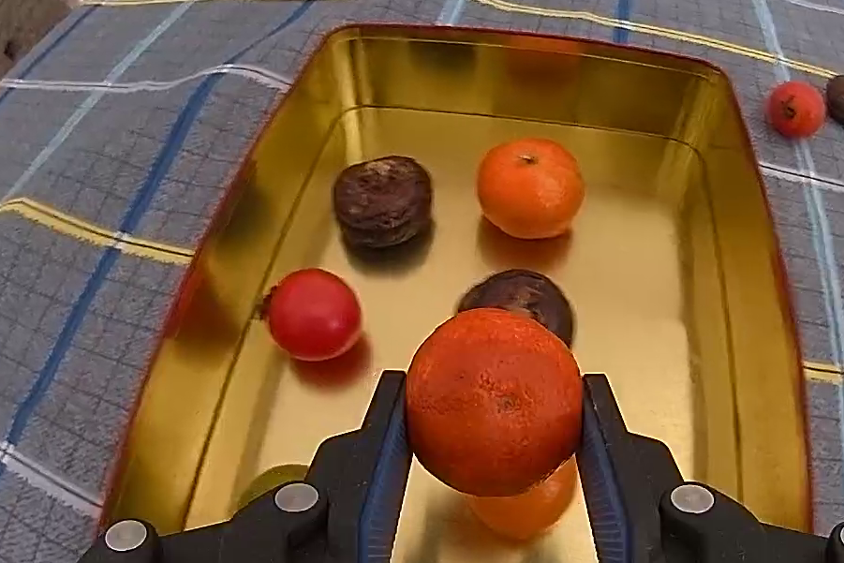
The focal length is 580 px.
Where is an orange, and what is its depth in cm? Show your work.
Position in the image: (532, 189)
Opposite edges: (477, 188), (584, 188)
Span in the image = 584 - 477 = 107 px
True span ≈ 4.0 cm
Depth = focal length × true span / span in the image = 580 × 4.0 / 107 = 21.7 cm
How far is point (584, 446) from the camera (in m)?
0.10
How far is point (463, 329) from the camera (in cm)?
10.7
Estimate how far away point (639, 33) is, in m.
0.33
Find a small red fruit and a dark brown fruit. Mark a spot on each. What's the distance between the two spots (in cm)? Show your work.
Small red fruit: at (313, 316), depth ≈ 17.4 cm
Dark brown fruit: at (381, 198), depth ≈ 21.1 cm
Offset across the image ≈ 4.2 cm
Depth offset = 21.1 - 17.4 = 3.7 cm
Distance = √(offset across the image² + depth offset²) = √(4.2² + 3.7²) = 5.6 cm
